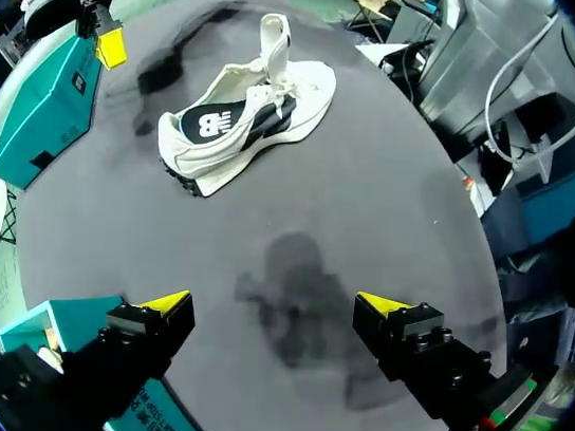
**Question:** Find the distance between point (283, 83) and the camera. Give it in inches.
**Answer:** 9.5 in

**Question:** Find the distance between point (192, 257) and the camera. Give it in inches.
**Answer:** 10.6 in

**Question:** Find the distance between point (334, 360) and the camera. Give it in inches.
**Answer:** 9.8 in

